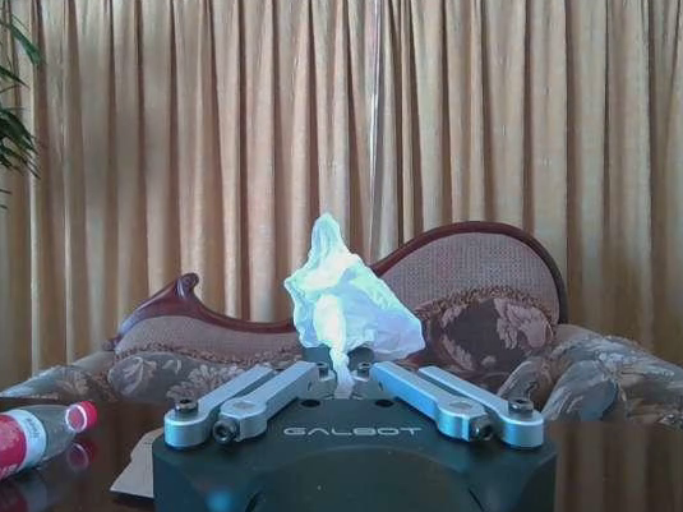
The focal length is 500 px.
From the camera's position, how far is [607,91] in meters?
2.308

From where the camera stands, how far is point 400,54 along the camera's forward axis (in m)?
2.341

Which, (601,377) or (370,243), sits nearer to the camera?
(601,377)

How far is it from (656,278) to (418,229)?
42.28 inches

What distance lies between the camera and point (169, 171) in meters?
2.443

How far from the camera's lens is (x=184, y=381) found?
5.248ft

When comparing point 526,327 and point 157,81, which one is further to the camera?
point 157,81

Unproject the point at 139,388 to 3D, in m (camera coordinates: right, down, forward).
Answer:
(-0.648, 0.428, 1.579)

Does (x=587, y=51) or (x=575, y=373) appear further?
(x=587, y=51)

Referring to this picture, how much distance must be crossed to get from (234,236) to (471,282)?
1.199 metres

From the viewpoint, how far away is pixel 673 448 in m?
0.567

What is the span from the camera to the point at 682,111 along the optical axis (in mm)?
2301

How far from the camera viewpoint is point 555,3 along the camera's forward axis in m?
2.299

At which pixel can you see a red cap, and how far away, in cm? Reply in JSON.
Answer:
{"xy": [82, 416], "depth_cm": 56.4}

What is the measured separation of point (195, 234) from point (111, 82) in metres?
0.894

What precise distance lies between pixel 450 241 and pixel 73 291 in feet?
6.262

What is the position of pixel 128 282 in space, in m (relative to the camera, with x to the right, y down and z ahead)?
(-1.090, 0.138, 2.498)

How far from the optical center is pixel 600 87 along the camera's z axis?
230.4 centimetres

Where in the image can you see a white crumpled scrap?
[342,295]
